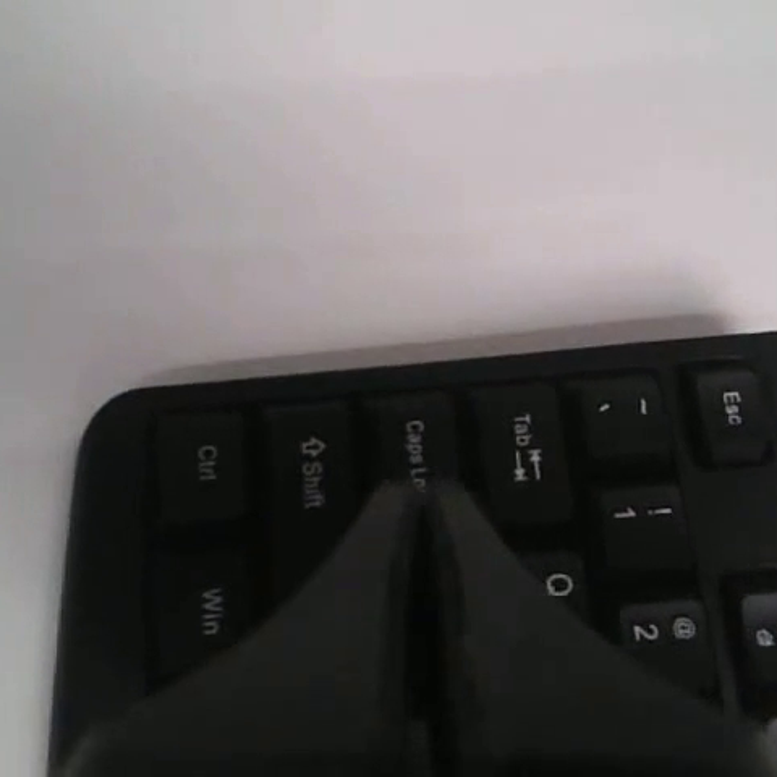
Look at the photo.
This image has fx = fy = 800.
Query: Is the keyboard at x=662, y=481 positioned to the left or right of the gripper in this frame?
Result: right
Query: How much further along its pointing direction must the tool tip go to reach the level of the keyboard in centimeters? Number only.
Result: 2.3
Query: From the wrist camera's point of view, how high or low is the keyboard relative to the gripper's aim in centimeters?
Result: up 0.4
